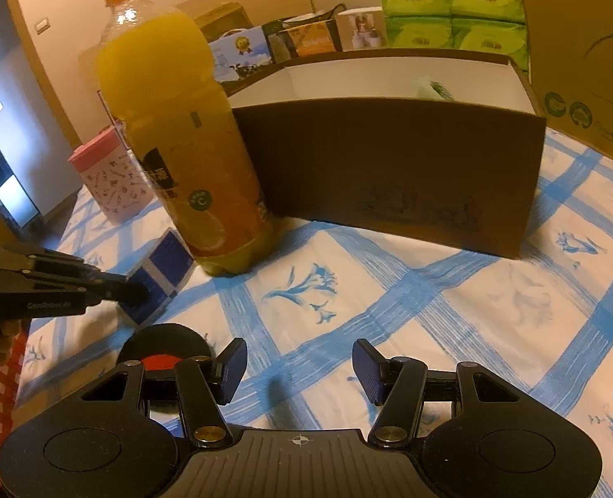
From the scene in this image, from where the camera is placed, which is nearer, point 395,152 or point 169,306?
point 395,152

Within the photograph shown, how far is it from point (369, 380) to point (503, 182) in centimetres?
15.2

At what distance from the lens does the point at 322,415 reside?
6.27 inches

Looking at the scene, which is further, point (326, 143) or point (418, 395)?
point (326, 143)

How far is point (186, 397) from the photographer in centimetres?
7.4

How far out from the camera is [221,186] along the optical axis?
0.222 m

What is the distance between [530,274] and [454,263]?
0.064 m

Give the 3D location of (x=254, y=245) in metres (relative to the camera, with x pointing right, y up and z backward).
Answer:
(-0.045, 0.003, -0.265)

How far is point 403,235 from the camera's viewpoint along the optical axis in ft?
0.809

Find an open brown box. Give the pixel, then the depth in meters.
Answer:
[404,167], 0.202 meters

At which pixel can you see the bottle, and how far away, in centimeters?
[189,167], 20.3 centimeters

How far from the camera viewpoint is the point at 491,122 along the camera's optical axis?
14.7 centimetres

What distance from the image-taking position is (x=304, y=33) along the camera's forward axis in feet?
2.039

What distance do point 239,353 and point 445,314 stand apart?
0.134 metres

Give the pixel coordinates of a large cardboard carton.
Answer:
(580,55)

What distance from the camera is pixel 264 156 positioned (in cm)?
25.8

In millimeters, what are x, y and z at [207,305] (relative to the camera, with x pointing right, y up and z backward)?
(-84, -47, -248)

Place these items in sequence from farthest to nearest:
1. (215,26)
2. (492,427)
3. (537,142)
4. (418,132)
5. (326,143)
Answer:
(215,26)
(326,143)
(418,132)
(537,142)
(492,427)

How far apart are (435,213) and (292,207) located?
134 mm

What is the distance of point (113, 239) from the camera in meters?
0.383
